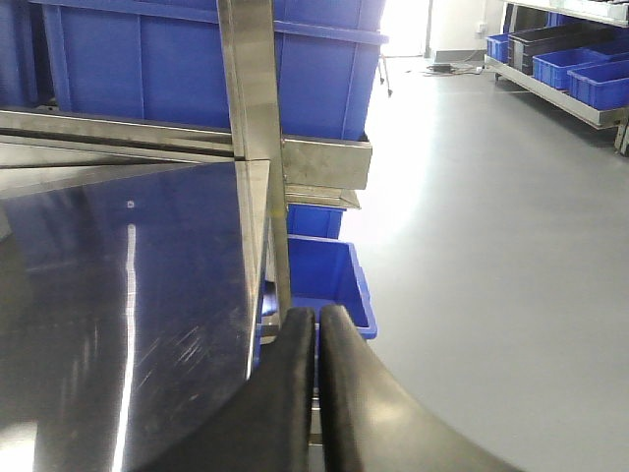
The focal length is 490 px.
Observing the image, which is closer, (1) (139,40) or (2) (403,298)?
(1) (139,40)

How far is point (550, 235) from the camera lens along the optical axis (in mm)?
2011

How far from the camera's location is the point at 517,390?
1295mm

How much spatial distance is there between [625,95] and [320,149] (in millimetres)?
2789

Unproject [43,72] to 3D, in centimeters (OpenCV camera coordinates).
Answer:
(-40.1, -22.1, 73.3)

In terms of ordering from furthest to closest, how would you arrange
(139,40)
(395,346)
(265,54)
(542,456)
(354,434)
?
1. (395,346)
2. (542,456)
3. (139,40)
4. (265,54)
5. (354,434)

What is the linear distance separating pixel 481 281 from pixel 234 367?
1570mm

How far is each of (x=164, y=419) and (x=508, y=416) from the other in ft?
3.826

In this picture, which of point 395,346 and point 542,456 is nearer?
point 542,456

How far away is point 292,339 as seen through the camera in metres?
0.097

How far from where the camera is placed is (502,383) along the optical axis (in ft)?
4.330

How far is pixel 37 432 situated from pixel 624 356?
155.3 cm

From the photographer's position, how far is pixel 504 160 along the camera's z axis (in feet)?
9.056

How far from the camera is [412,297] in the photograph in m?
1.658

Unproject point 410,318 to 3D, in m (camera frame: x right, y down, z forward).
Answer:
(0.312, 0.314, 1.564)

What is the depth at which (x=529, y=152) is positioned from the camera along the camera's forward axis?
285.7cm

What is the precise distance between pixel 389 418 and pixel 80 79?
0.738 m

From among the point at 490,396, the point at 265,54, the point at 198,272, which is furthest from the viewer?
the point at 490,396

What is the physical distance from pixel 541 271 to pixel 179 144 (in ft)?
5.020

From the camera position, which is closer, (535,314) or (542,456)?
(542,456)

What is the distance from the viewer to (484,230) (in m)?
2.057

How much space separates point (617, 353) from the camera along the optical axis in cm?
140.7

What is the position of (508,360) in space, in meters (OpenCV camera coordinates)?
(0.555, 0.398, 1.393)
